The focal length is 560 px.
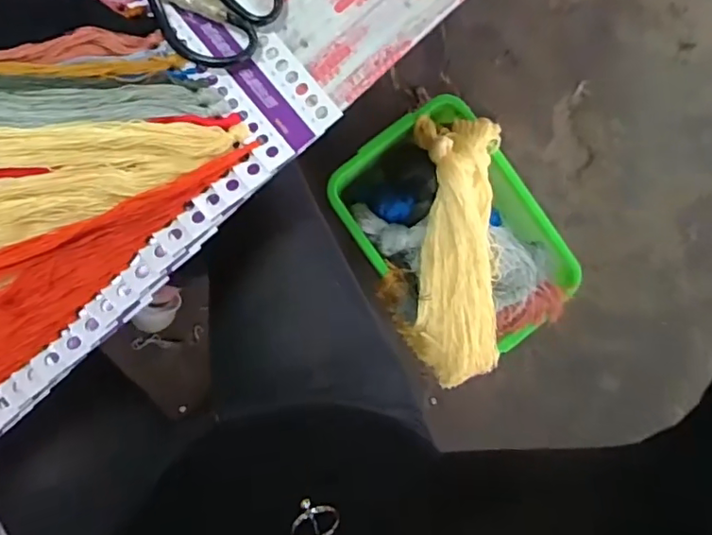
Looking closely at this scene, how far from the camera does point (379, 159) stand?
102.2 centimetres

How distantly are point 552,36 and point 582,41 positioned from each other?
0.063m

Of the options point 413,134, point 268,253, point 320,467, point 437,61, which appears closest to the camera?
point 320,467

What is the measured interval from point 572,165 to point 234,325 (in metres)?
0.921

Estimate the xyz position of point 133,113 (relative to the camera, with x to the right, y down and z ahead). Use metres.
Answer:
(-0.176, -0.122, 0.428)

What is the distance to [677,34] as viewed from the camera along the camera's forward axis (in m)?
1.254

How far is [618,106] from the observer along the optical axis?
1.227 metres

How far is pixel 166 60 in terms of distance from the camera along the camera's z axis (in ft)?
1.503

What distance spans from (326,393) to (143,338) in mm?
634

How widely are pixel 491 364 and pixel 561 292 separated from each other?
191 mm

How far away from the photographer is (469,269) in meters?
0.998

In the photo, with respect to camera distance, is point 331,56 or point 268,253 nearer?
point 331,56

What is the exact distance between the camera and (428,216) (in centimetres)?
101.9

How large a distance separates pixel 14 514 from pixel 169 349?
53.5 centimetres

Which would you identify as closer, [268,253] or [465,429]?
[268,253]

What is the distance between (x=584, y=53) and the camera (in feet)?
4.136

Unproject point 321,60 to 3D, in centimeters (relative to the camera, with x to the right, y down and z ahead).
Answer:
(-3.1, -18.3, 48.8)

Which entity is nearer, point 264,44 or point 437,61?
point 264,44

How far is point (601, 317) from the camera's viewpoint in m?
1.221

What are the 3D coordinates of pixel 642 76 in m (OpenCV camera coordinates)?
(0.617, -0.414, 1.232)

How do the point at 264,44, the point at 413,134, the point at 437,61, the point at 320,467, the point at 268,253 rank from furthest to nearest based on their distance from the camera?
the point at 437,61, the point at 413,134, the point at 268,253, the point at 320,467, the point at 264,44

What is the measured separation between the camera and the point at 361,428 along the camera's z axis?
1.798 ft

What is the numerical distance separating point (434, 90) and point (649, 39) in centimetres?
48.3
